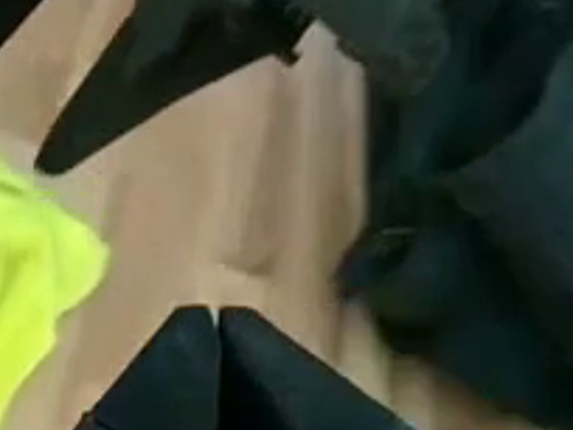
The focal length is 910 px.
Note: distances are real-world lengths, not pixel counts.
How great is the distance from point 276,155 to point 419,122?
0.078m

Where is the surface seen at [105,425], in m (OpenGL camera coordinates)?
(-0.015, -0.017, -0.072)

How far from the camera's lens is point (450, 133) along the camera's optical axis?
48.9 centimetres

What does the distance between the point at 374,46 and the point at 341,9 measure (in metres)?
0.012

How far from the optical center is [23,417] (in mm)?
352

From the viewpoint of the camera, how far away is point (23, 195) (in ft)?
1.227

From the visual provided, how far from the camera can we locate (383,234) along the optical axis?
1.536 feet

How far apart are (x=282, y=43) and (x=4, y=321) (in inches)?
6.99

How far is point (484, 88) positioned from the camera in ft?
1.633

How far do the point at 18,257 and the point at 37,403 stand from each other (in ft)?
0.196

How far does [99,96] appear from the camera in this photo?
9.64 inches

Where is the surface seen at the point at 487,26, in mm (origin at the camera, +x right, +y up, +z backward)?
(110, 106, -536)

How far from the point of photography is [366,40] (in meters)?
0.205

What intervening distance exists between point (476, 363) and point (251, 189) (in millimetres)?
140

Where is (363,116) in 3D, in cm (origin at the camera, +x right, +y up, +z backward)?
(4.4, 6.0, -56.6)

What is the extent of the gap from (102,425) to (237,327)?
0.093 ft

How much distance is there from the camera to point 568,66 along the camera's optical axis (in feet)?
1.568

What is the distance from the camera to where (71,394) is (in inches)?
14.54
